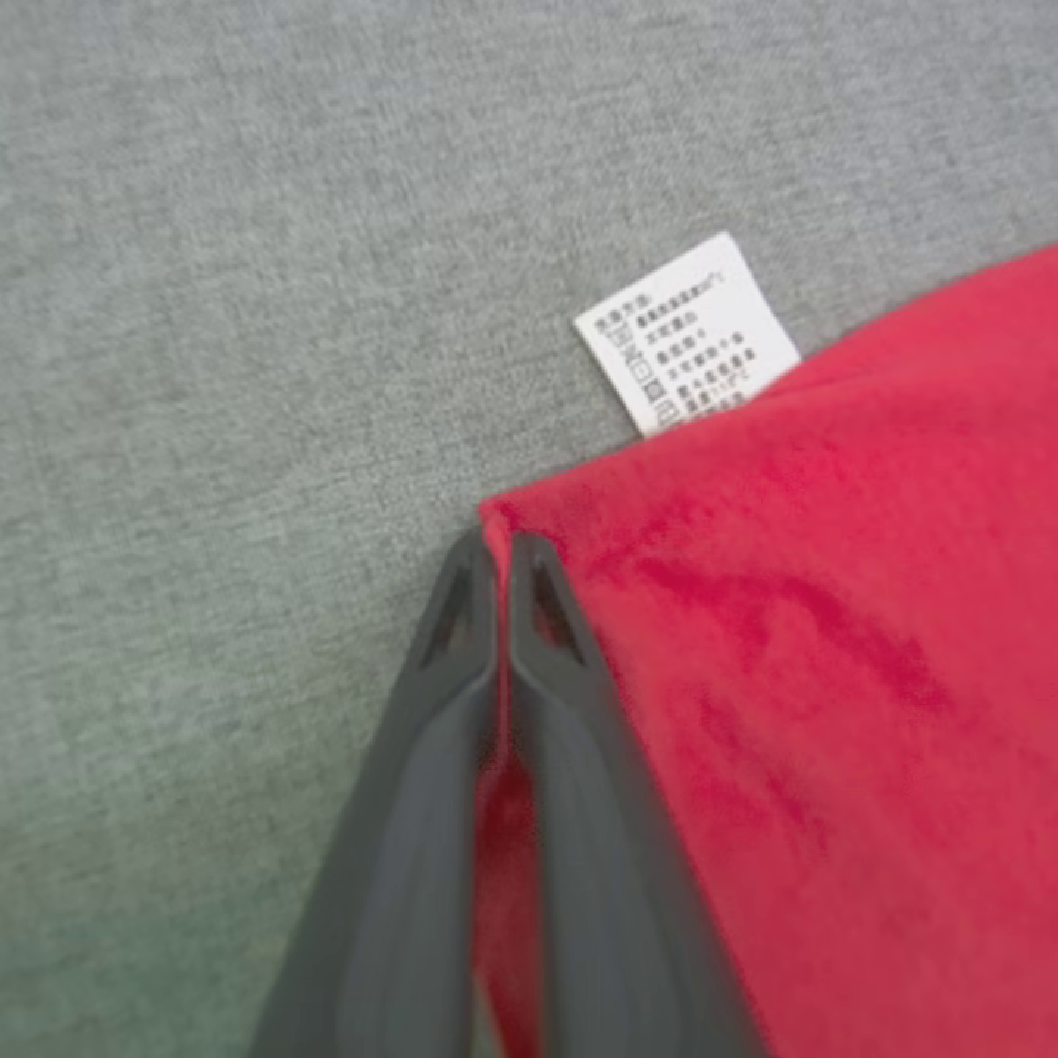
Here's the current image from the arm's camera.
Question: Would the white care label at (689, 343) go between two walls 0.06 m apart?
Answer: Yes

